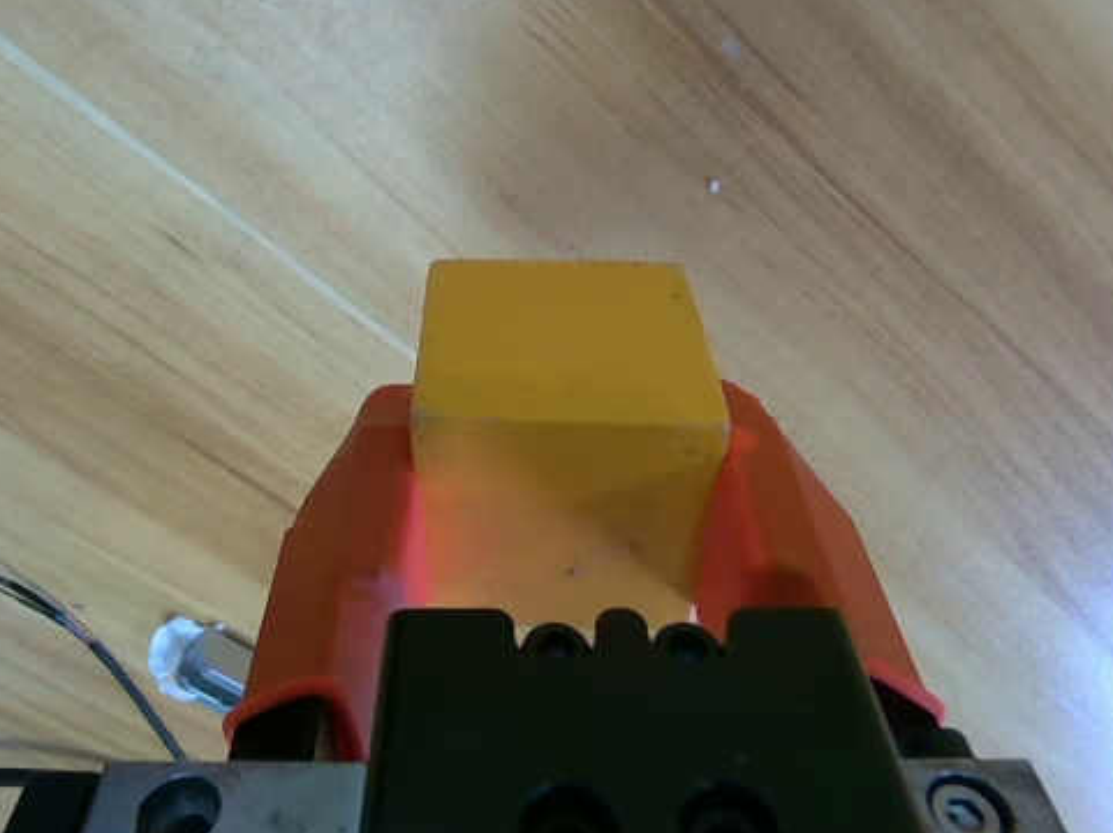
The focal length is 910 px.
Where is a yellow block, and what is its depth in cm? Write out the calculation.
Pixel: (568, 413)
Opposite edges: (413, 445), (725, 445)
Span in the image = 725 - 413 = 312 px
True span ≈ 4.1 cm
Distance from the camera = focal length · true span / span in the image = 910 · 4.1 / 312 = 12.0 cm
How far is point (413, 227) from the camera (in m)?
0.205
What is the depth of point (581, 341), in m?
0.130
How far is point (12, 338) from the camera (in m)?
0.221
